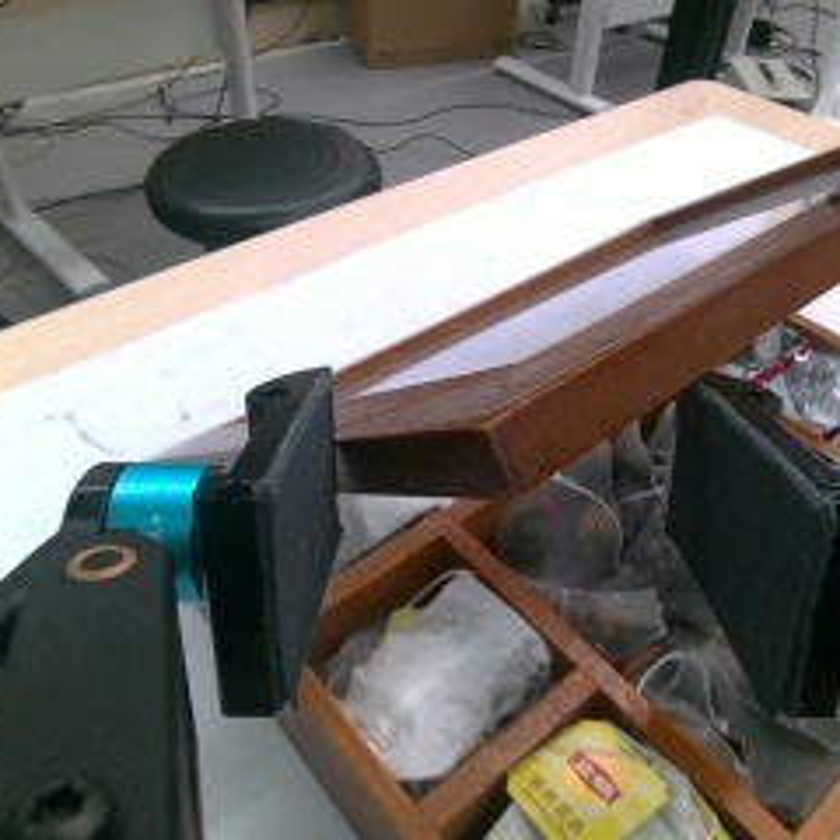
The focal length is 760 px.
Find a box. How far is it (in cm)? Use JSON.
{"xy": [449, 36], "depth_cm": 254.7}
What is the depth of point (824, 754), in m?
0.201
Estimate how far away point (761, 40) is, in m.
2.788
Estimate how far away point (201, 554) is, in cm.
7.9
